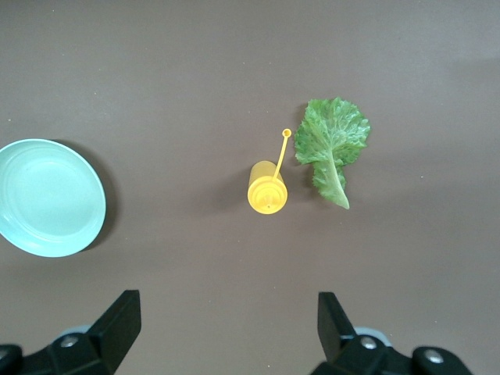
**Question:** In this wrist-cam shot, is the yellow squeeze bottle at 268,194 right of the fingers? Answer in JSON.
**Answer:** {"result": true}

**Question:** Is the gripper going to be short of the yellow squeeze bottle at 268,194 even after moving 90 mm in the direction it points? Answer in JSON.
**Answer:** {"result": true}

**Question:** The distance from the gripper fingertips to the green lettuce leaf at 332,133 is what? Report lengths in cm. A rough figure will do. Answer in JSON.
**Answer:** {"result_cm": 36}

